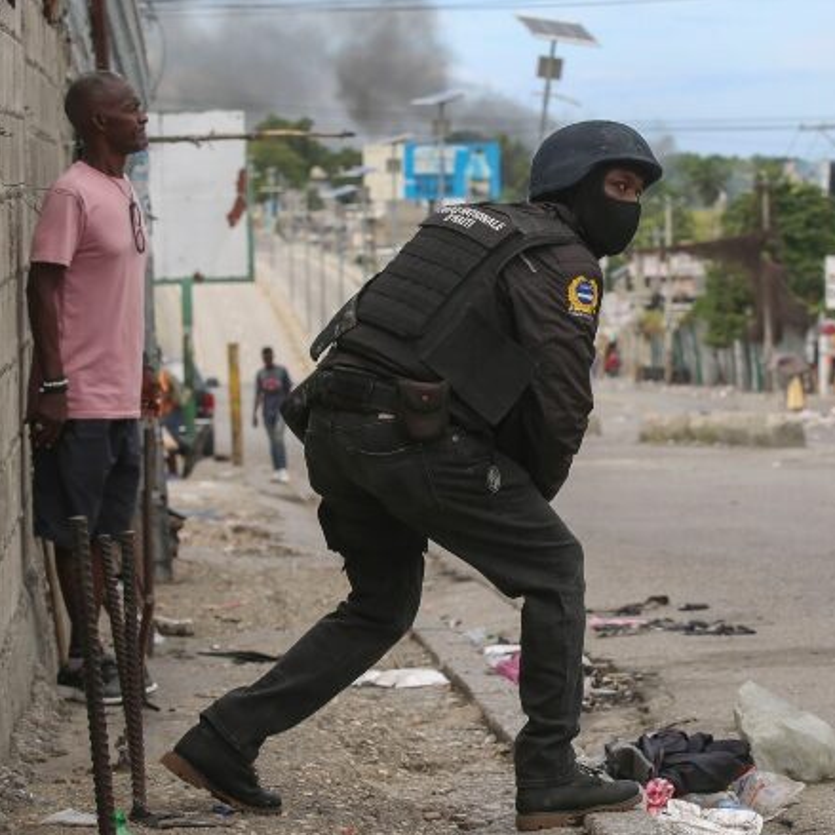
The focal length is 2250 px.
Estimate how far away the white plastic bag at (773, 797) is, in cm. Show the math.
Edge pixels: (740, 778), (793, 804)
True size ≈ 15.9 cm
Apparent size = √((793 - 740)² + (804 - 778)²) = 59 px
Distance from the camera = focal length · true size / apparent size = 2250 · 15.9 / 59 = 606.4 cm
